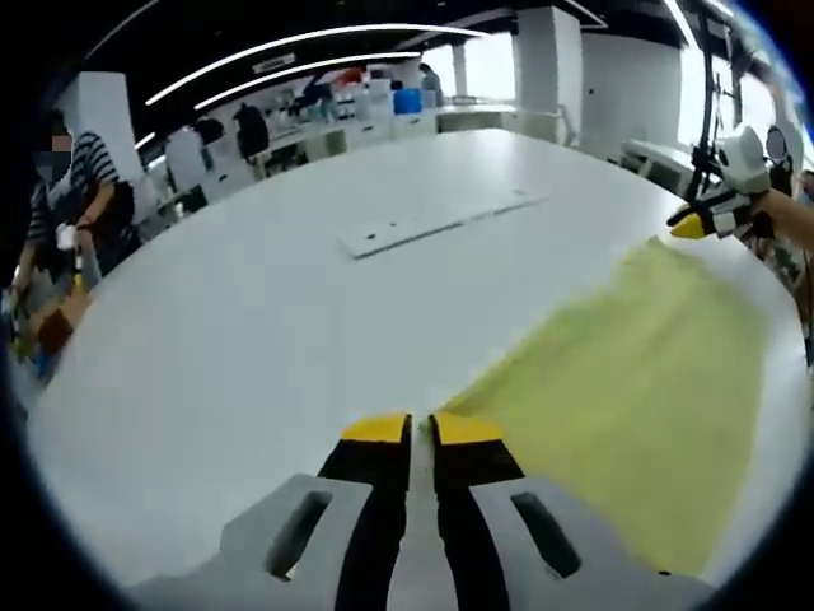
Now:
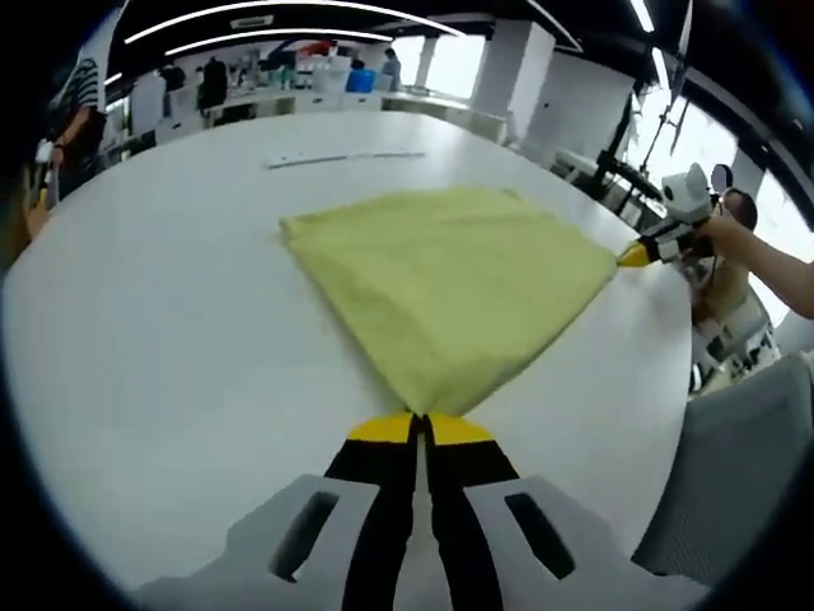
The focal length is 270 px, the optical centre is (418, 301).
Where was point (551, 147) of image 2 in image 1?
[613, 137]
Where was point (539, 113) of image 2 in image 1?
[587, 101]
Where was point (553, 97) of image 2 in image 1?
[597, 81]
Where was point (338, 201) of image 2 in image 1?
[495, 339]
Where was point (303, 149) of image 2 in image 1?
[387, 212]
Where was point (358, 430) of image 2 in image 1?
on the gripper
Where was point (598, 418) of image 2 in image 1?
out of view
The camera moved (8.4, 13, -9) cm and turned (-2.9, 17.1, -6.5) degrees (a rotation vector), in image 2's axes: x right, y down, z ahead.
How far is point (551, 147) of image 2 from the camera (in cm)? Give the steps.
Same point in image 1: (613, 137)
Lens distortion: too large to triangulate
Depth by eye ≈ 344.0 cm
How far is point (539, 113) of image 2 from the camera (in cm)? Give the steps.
Same point in image 1: (587, 101)
Lens distortion: too large to triangulate
Depth by eye ≈ 329.4 cm
